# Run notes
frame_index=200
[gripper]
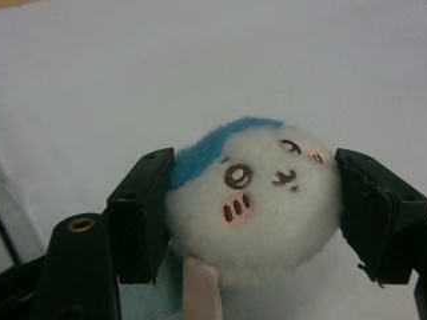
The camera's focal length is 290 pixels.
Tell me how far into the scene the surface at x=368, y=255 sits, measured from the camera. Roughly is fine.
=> 72 millimetres
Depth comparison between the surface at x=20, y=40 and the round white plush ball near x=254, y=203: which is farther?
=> the surface at x=20, y=40
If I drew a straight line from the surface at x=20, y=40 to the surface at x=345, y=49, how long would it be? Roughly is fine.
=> 269 millimetres
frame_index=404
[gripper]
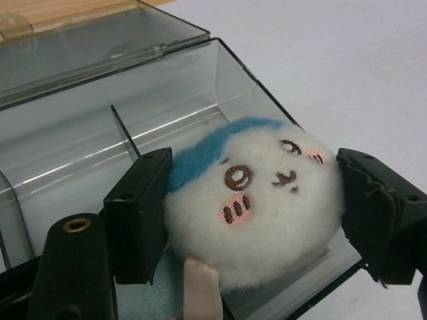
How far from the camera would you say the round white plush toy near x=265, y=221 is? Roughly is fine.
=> 70 millimetres
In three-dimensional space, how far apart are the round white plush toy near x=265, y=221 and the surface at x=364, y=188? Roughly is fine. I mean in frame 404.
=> 29 millimetres
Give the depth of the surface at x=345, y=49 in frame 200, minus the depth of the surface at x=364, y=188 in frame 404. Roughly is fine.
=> 187 millimetres
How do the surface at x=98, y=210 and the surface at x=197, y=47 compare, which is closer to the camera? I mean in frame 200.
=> the surface at x=98, y=210
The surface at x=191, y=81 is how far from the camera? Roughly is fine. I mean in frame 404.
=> 166 millimetres
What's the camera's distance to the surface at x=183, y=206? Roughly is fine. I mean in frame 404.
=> 74 millimetres
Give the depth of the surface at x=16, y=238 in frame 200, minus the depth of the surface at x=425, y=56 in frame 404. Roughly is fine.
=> -92 millimetres
